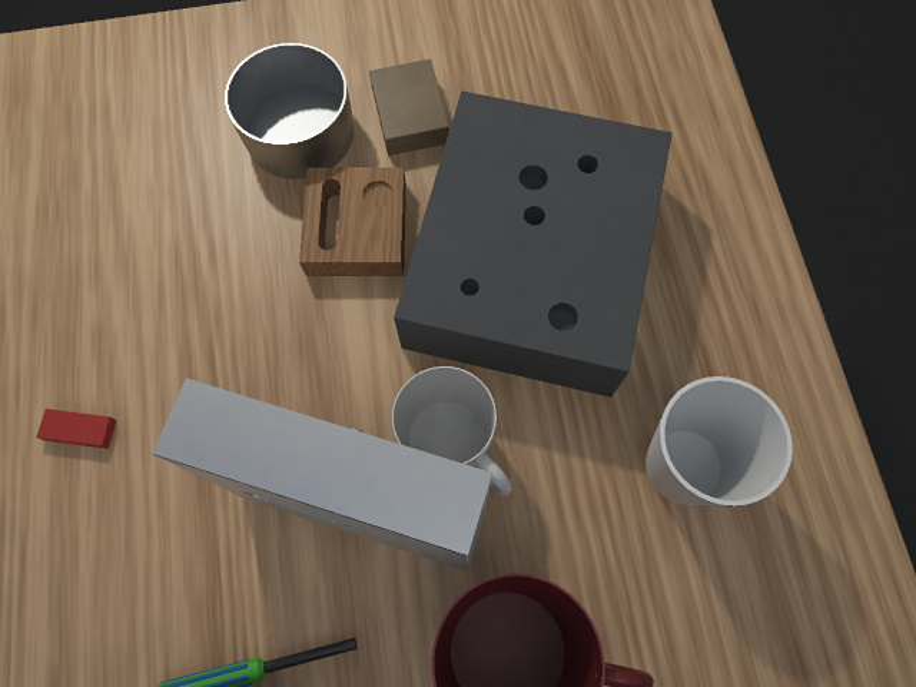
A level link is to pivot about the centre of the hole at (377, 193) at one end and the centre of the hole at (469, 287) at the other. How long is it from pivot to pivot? Around 5.1 inches
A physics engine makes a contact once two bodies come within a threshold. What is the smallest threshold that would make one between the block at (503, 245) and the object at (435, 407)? Around 1.1 inches
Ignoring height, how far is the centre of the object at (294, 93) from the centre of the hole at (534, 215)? Around 9.4 inches
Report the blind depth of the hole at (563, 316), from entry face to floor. Around 0.5 inches
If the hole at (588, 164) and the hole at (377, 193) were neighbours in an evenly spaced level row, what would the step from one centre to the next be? Around 6.7 inches
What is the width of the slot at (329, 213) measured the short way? Around 0.6 inches
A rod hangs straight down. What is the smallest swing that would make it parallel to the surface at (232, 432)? Around 90°
